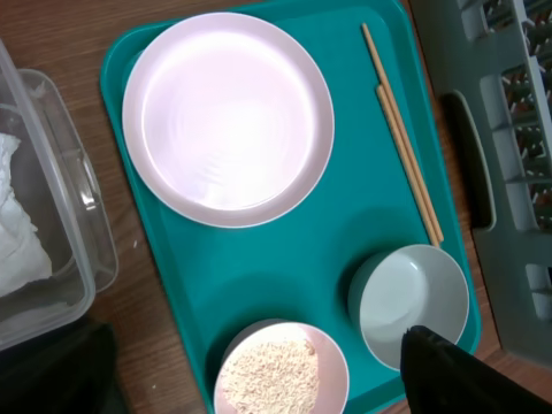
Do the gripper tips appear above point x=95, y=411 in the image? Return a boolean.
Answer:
True
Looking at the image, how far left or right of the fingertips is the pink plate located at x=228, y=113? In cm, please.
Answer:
3.0 centimeters left
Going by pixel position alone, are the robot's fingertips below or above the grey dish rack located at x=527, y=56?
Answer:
Below
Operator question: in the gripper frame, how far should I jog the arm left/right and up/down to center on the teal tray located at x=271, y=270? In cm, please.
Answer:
1.1 centimeters right, then 14.1 centimeters down
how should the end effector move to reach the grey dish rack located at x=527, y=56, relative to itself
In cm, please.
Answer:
22.1 centimeters right, then 5.0 centimeters up, then 26.0 centimeters forward
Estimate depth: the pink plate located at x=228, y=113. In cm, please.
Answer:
About 34.3 centimeters
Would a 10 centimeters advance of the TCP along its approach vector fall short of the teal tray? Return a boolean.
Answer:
True
